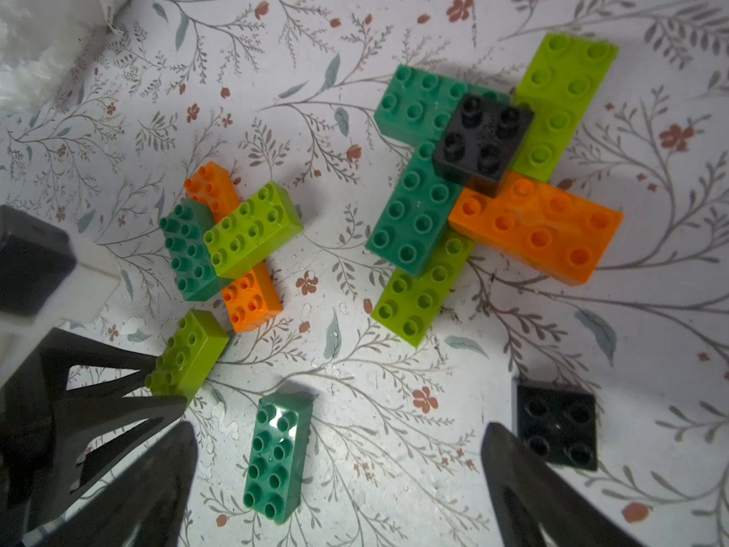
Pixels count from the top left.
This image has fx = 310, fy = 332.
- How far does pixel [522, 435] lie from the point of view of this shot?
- I'd say 6 in.
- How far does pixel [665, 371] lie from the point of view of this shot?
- I'd say 6 in.
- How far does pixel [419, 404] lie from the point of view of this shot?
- I'd say 8 in.
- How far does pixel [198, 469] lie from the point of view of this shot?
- I'd say 9 in.
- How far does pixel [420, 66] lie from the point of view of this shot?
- I'd say 8 in.
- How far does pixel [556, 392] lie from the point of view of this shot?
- I'd say 6 in.
